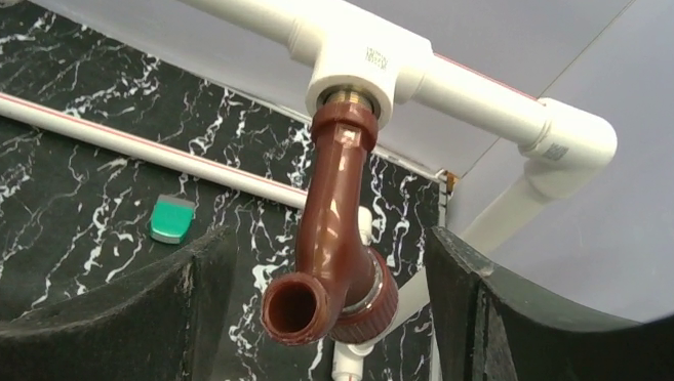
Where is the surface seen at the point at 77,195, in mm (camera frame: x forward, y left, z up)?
(514, 295, -5)

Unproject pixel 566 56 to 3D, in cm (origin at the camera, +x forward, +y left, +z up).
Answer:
(59.6, -31.7, 18.5)

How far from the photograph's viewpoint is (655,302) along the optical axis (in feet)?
1.117

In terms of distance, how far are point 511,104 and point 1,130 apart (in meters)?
0.566

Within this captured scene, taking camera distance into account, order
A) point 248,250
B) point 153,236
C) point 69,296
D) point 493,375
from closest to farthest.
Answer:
point 493,375 < point 69,296 < point 153,236 < point 248,250

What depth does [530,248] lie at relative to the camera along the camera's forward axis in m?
0.520

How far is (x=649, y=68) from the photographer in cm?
44.8

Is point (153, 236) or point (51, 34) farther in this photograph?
point (51, 34)

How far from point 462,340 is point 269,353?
1.399 ft

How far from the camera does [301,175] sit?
0.660 m

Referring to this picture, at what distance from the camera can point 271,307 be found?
0.420 feet

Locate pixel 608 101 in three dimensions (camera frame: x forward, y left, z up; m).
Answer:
(0.490, -0.310, 0.101)

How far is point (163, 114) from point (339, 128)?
0.524 meters

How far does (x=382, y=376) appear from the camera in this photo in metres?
0.523

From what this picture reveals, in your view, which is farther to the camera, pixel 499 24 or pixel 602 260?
pixel 499 24

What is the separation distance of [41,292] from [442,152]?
596mm

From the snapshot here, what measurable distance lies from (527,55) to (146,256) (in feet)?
1.827

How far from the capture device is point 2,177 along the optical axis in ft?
1.619

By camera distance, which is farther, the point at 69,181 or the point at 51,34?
the point at 51,34

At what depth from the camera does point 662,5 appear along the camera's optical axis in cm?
47.0

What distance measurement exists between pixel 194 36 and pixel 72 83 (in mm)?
182

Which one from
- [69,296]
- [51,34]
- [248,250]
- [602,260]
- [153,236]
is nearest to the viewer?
[602,260]

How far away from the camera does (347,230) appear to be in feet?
0.496
